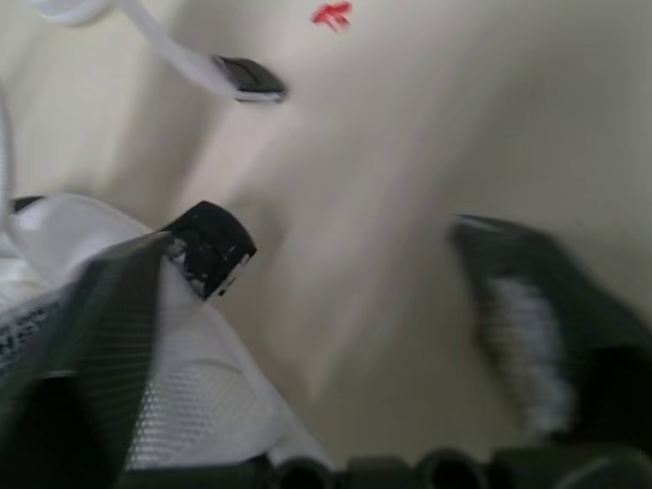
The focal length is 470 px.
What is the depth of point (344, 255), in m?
0.113
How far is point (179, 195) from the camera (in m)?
0.148
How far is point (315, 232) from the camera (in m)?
0.119
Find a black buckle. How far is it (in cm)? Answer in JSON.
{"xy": [209, 250], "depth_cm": 11.1}
